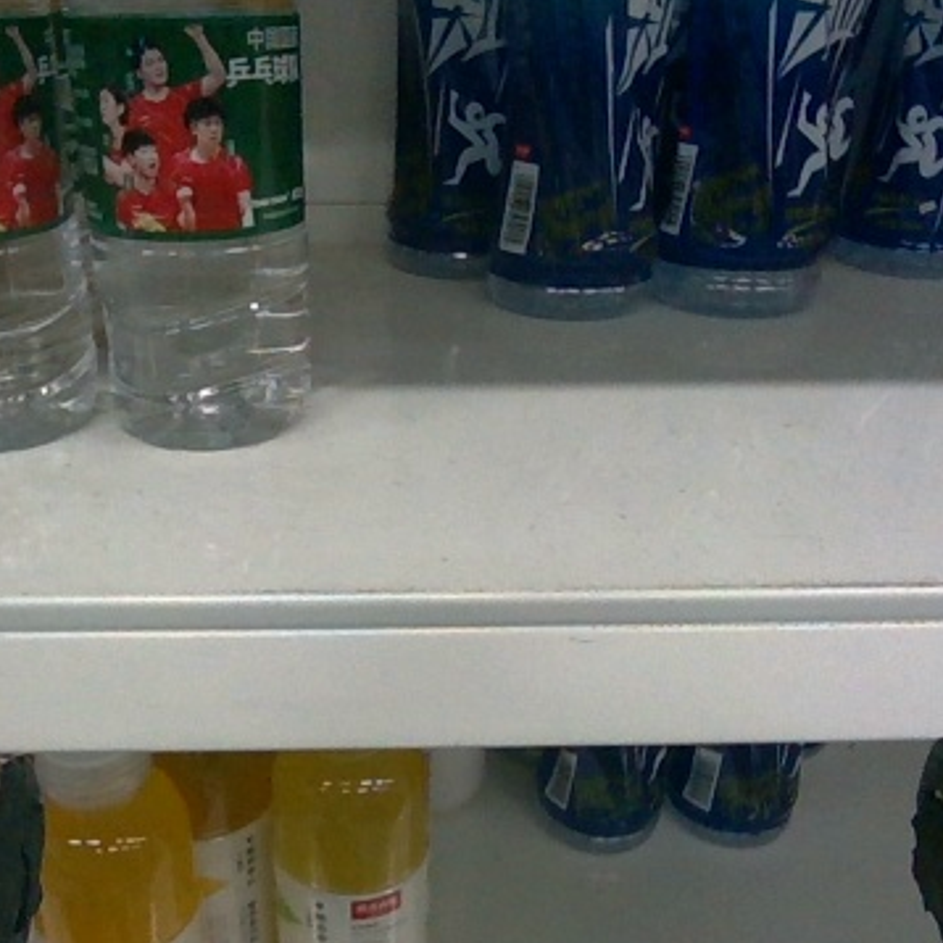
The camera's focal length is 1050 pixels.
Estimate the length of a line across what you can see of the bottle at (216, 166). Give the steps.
Actual size: about 5.9 cm
Edge pixels: (83, 174), (301, 162)
Size in the image = sqrt((301 - 83)^2 + (174 - 162)^2) = 218 px
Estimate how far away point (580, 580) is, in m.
0.256
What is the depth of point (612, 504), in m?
0.291
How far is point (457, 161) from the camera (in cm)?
45.6
